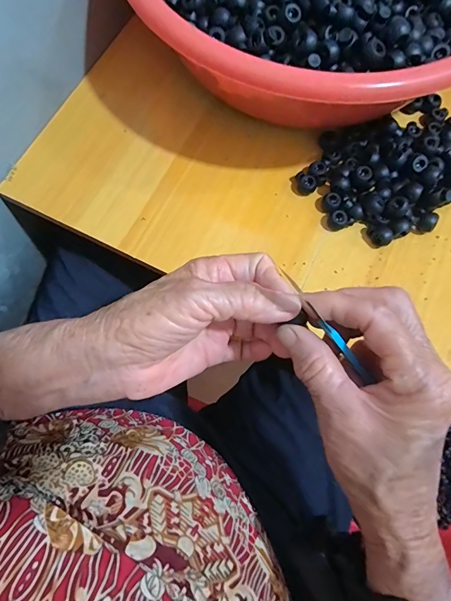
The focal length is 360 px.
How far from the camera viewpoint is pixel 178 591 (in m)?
0.22

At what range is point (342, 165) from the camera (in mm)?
343

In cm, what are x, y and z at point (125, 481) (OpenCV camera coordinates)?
(-6.9, 12.5, 24.9)

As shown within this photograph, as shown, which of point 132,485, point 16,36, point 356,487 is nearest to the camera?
point 356,487

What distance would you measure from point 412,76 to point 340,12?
0.08m

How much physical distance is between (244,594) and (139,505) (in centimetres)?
9.3

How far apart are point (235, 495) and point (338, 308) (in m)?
0.19

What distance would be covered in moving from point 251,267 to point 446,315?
0.637 feet

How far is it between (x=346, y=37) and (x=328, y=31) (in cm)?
2.3

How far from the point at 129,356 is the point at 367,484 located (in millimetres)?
139

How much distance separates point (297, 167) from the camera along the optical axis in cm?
35.2

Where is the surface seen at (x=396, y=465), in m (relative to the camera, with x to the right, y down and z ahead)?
(0.083, 0.080, 0.174)

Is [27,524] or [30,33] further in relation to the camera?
[30,33]

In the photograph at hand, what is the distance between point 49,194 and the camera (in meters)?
0.34

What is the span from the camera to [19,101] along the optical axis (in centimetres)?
32.1

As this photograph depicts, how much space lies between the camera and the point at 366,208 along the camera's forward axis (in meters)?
0.32

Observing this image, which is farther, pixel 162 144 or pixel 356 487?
pixel 162 144

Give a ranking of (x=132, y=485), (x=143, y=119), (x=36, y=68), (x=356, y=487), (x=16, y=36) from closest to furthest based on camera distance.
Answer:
(x=356, y=487) < (x=132, y=485) < (x=16, y=36) < (x=36, y=68) < (x=143, y=119)

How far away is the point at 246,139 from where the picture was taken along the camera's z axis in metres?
0.36

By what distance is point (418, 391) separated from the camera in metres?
0.17

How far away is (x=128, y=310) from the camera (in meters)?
0.19

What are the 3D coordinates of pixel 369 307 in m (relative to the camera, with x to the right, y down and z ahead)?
(0.074, 0.004, 0.185)

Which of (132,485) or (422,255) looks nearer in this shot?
(132,485)
